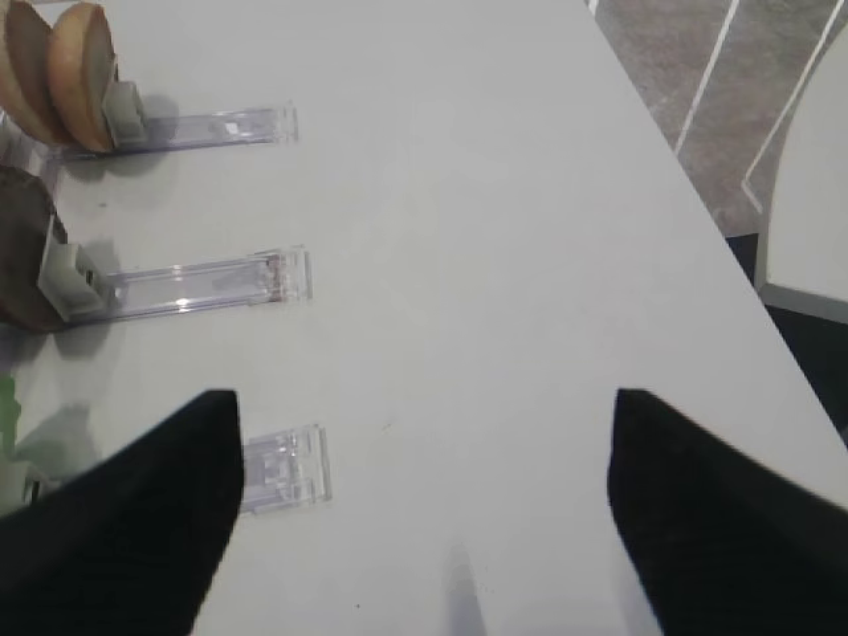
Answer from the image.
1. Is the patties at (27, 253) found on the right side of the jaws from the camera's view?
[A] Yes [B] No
[B] No
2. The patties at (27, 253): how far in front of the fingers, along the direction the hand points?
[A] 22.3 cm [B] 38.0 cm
[A] 22.3 cm
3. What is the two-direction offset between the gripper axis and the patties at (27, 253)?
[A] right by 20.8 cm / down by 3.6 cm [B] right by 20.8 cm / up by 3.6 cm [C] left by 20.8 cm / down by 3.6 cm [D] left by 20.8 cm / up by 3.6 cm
[C] left by 20.8 cm / down by 3.6 cm
